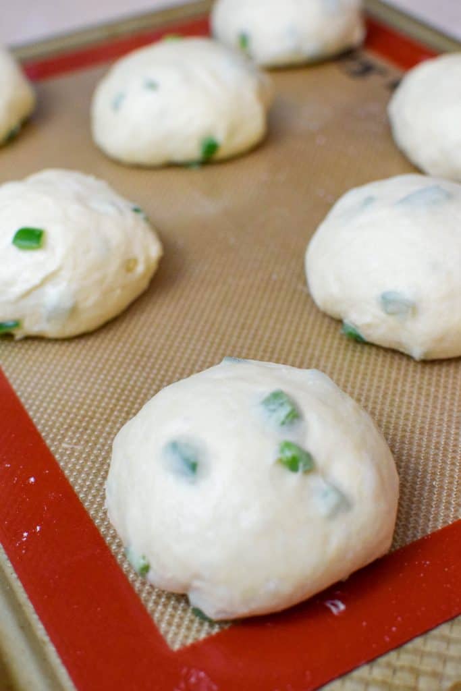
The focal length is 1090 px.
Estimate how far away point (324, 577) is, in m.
0.269
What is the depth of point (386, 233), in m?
0.331
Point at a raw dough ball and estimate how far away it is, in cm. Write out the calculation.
Position in the image: (252, 488)
Opposite edges: (106, 494), (397, 480)
Size in pixels = sqrt((397 - 106)**2 + (494 - 480)**2) = 291 px
Physical size ~ 7.2 cm
Depth = focal length * physical size / size in pixels = 1090 * 7.2 / 291 = 27.0 cm
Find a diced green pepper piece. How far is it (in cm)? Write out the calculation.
Position in the image: (426, 196)
Opposite edges: (397, 202), (451, 192)
Size in pixels = sqrt((451 - 397)**2 + (202 - 192)**2) = 55 px
Physical size ~ 1.7 cm
Depth = focal length * physical size / size in pixels = 1090 * 1.7 / 55 = 33.7 cm
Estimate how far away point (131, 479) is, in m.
0.280
